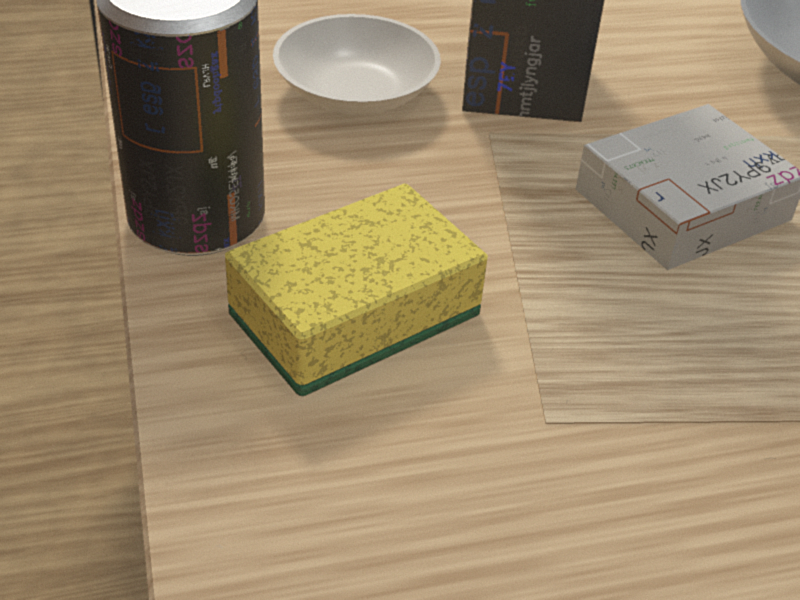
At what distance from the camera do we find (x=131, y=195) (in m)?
0.52

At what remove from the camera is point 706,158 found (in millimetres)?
562

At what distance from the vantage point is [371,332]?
473 millimetres

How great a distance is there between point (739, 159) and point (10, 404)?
105.3 cm

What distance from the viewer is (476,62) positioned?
61.4 centimetres

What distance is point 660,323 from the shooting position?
515 millimetres

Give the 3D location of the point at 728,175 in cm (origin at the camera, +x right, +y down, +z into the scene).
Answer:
(15.8, -6.0, 55.3)

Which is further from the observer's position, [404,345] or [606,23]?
[606,23]

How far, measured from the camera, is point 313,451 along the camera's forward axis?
0.45 m

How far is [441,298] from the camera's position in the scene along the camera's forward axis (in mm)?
488

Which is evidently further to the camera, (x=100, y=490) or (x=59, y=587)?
(x=100, y=490)

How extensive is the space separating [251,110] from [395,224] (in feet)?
0.26

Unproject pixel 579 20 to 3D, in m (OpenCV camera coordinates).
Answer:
(0.093, -0.144, 0.592)

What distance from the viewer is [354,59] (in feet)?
2.17

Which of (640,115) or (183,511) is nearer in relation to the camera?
(183,511)

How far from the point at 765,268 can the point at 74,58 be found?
164.0 cm

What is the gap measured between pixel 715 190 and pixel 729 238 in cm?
2.6
